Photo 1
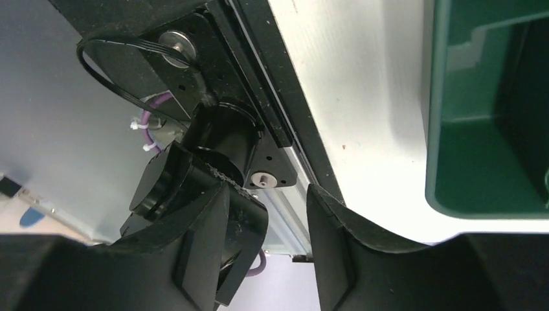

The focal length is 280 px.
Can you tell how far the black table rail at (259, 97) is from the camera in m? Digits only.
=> 0.241
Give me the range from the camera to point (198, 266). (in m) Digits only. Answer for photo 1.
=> 0.086
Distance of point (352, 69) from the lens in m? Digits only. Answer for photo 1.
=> 0.207
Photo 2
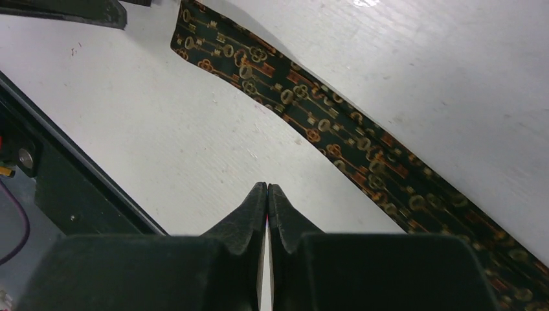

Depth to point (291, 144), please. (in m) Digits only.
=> 0.224
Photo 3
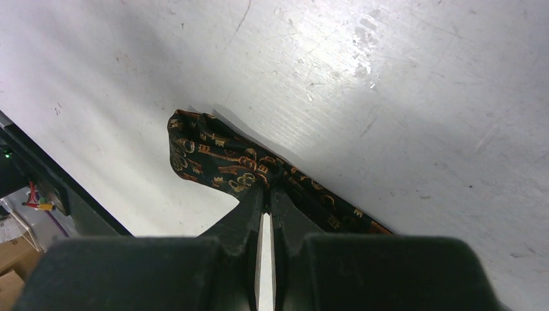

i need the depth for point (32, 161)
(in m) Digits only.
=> 0.381
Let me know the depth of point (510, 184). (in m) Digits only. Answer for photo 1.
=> 0.175
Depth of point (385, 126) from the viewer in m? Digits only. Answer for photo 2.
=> 0.190
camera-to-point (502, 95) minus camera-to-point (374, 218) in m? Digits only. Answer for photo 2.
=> -0.054
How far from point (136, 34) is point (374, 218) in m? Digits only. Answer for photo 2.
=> 0.261
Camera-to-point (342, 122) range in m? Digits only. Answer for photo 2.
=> 0.196
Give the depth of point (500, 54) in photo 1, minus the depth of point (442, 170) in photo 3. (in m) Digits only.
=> 0.077
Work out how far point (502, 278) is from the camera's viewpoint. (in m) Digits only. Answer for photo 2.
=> 0.182
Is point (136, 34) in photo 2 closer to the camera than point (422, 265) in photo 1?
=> no
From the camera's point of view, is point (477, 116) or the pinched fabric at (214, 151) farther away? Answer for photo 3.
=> pinched fabric at (214, 151)
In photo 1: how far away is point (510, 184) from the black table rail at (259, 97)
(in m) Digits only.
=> 0.187
